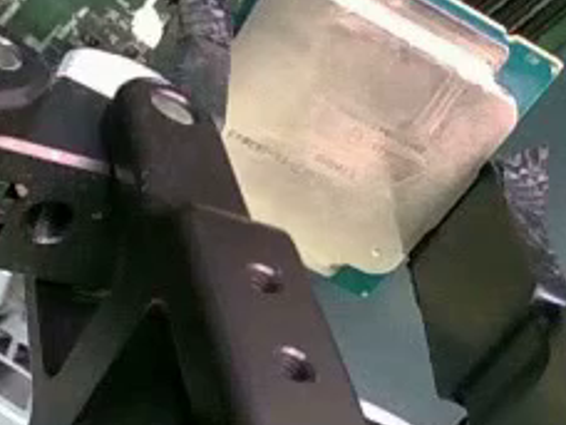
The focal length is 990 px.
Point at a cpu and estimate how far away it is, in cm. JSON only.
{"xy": [363, 108], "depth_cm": 14.5}
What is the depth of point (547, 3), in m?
0.324
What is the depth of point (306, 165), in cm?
14.9
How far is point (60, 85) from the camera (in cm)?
11.7
